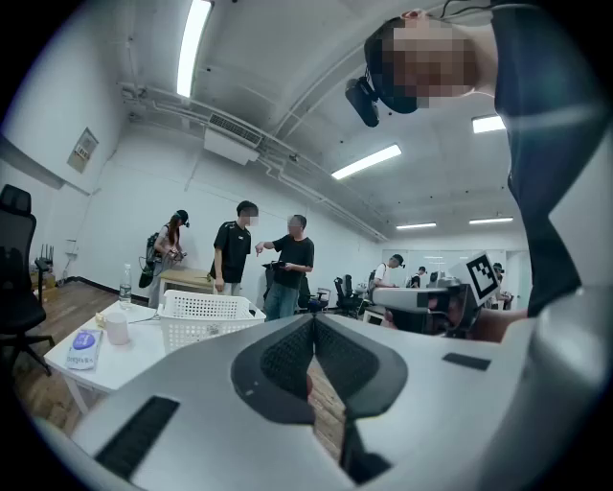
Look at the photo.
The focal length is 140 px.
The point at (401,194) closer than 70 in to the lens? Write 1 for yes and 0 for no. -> 0
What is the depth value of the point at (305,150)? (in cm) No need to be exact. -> Approx. 291 cm.
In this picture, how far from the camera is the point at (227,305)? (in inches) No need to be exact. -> Approx. 24 in.
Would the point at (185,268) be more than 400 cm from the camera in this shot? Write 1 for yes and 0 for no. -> 0
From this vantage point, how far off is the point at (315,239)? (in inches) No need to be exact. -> Approx. 149 in.
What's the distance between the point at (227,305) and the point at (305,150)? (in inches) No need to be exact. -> Approx. 132 in.
